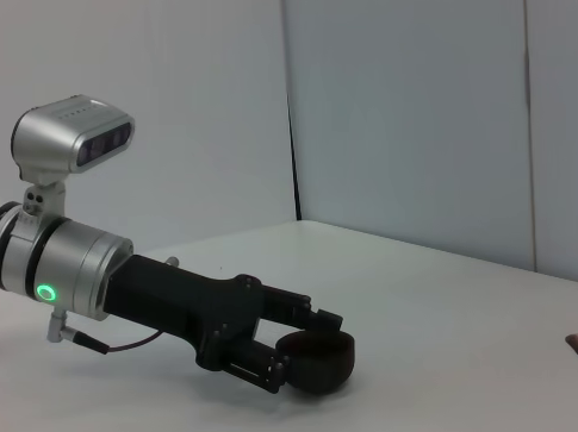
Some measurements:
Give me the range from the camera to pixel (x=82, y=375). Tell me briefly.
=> The camera depth at pixel (x=82, y=375) is 539 millimetres.
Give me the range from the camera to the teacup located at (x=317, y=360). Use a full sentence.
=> The camera depth at the teacup located at (x=317, y=360) is 466 millimetres.
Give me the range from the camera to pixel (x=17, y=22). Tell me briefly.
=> The camera depth at pixel (x=17, y=22) is 804 millimetres.
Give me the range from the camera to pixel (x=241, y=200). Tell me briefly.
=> The camera depth at pixel (x=241, y=200) is 998 millimetres.
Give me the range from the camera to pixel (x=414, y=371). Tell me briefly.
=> The camera depth at pixel (x=414, y=371) is 501 millimetres.
